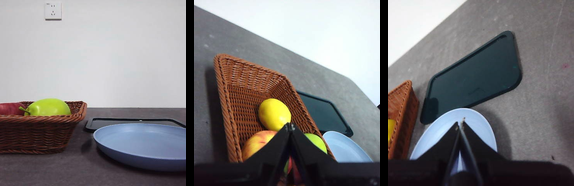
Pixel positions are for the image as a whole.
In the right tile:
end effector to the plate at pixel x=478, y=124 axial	14.3 cm
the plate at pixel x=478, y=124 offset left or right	2.9 cm to the right
